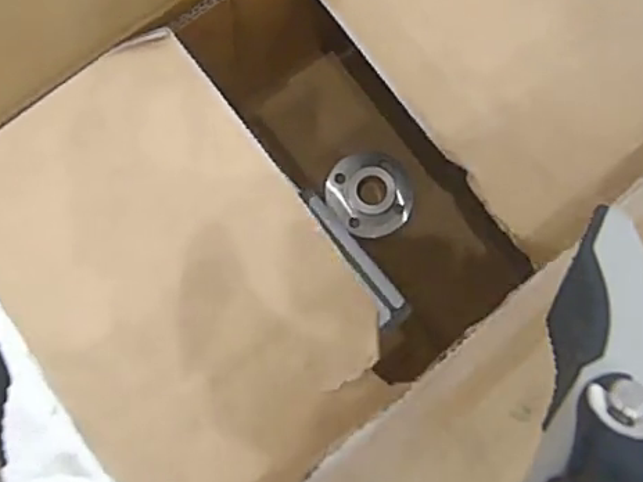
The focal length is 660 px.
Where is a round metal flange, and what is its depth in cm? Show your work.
Position in the image: (370, 190)
Endpoints: (343, 159), (400, 228)
Span in the image = √((400 - 343)² + (228 - 159)²) = 89 px
Real span ≈ 5.5 cm
Distance = focal length × real span / span in the image = 660 × 5.5 / 89 = 40.8 cm
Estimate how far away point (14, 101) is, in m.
0.270
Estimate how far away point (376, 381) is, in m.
0.249
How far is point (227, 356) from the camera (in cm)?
25.1
